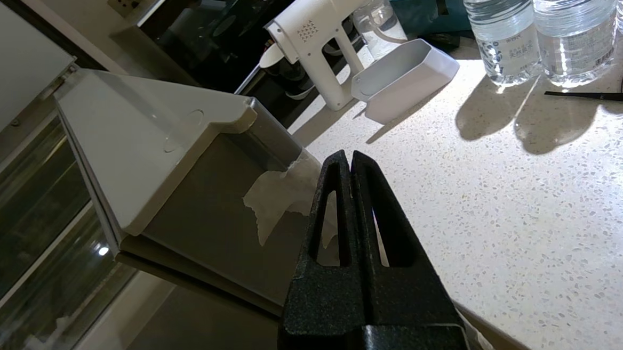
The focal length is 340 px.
[request] Camera-wise, the spot at pixel <298, 194> or the spot at pixel <138, 245>, which is closer?
[reply] The spot at pixel <138, 245>.
[request] Camera-wise, the spot at pixel <263, 274> or the spot at pixel <237, 161>, which is closer?
[reply] The spot at pixel <237, 161>.
[request] Camera-wise, the spot at pixel <145, 229> or the spot at pixel <152, 291>, which is closer?
[reply] The spot at pixel <145, 229>.
[request] In this picture, how far from the camera is the spot at pixel <192, 192> in centimeters?
[reply] 11.5 centimetres.
